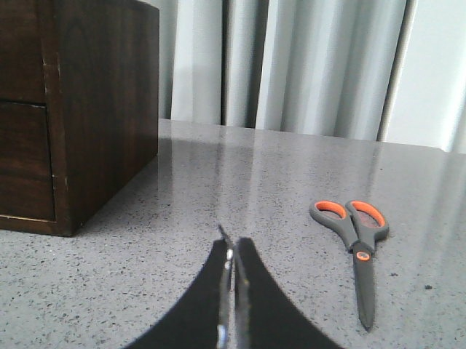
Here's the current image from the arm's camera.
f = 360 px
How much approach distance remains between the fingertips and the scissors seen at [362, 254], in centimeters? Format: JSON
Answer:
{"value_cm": 16.2}
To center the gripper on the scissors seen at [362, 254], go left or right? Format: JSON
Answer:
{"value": "right"}
